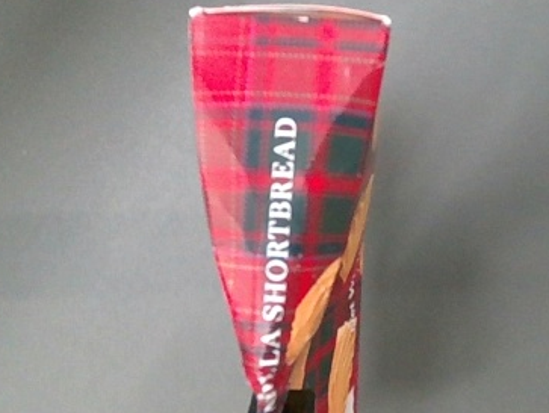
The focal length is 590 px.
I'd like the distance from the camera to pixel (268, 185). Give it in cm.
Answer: 12.4 cm.
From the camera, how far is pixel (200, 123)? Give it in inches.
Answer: 5.0 in.
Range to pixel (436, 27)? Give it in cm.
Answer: 36.2 cm.
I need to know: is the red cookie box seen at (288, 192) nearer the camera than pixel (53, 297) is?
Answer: Yes.
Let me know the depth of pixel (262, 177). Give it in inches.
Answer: 4.9 in.
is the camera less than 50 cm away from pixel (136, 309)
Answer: Yes.
